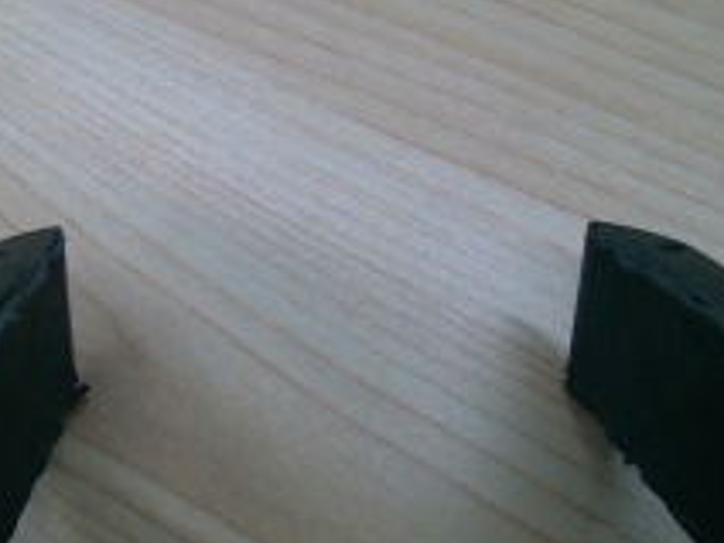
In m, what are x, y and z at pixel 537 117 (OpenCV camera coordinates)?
(0.029, -0.026, 0.130)

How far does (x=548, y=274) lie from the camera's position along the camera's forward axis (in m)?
0.117

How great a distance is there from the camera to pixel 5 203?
11.1 cm

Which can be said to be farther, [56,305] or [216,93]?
[216,93]

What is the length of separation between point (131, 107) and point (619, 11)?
9.2cm

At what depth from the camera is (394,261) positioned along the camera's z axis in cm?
11.5

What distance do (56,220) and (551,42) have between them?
0.304 ft

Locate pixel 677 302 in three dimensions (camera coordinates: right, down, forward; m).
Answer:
(0.030, 0.003, 0.075)

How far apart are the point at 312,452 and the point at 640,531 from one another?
43 mm

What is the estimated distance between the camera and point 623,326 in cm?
8.3

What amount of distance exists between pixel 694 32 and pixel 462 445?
9.1cm

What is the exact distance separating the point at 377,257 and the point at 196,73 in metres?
0.047

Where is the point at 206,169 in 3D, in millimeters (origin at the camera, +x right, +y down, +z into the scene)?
(-25, -17, 118)

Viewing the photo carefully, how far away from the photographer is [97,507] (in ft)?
0.310

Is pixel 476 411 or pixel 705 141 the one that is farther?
pixel 705 141

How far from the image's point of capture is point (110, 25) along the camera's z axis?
0.130 metres

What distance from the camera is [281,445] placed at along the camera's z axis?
0.101 m

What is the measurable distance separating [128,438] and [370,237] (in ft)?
0.152

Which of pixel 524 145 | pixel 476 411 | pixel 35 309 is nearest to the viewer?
pixel 35 309

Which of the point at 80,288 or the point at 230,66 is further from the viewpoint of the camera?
the point at 230,66

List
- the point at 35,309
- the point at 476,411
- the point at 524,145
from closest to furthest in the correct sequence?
the point at 35,309 < the point at 476,411 < the point at 524,145

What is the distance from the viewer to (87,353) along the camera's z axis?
0.337 ft

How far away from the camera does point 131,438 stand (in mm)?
99
